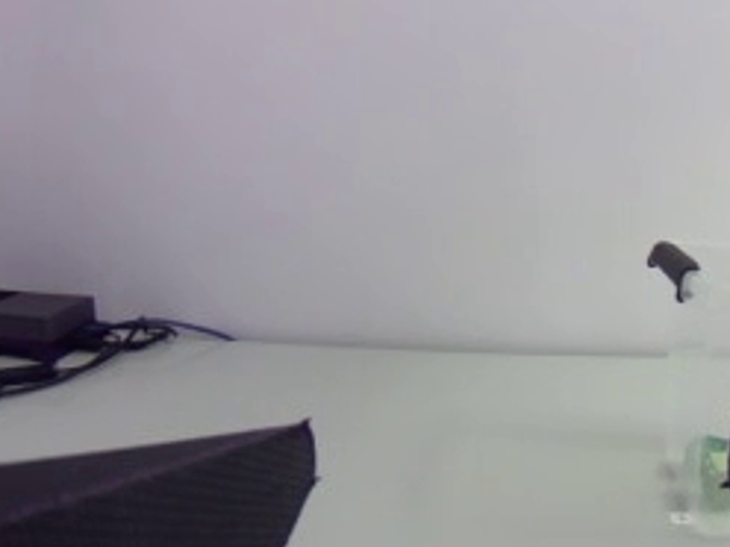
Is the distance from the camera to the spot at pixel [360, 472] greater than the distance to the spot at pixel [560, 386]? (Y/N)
N.
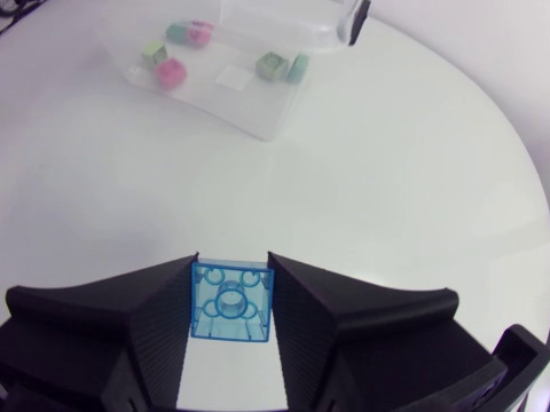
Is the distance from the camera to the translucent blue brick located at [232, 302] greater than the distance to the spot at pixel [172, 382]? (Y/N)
Y.
